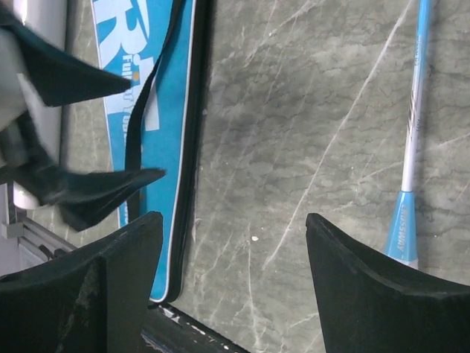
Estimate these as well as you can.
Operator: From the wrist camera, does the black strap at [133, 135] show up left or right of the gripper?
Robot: Left
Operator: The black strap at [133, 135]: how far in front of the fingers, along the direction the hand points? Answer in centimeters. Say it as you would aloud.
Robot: Twenty-one centimetres
